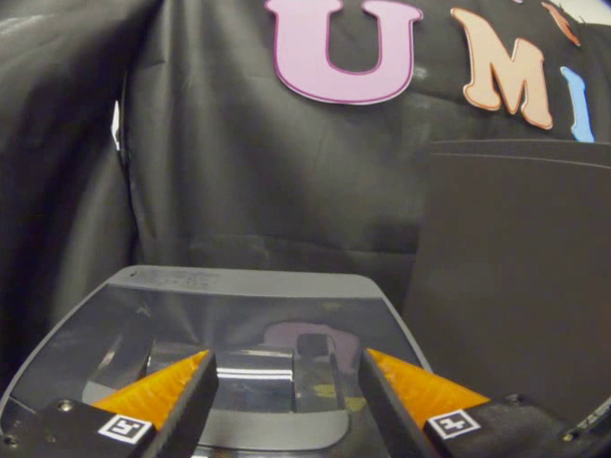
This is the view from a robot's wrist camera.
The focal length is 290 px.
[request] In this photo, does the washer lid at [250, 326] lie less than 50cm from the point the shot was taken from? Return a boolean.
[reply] True
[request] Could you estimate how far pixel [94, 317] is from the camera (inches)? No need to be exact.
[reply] 10in
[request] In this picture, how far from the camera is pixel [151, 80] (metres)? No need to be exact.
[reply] 0.40m
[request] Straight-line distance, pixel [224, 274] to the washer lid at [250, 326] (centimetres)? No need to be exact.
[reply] 11cm
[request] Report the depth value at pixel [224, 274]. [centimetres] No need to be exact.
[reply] 37cm
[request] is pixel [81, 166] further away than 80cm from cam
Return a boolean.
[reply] False
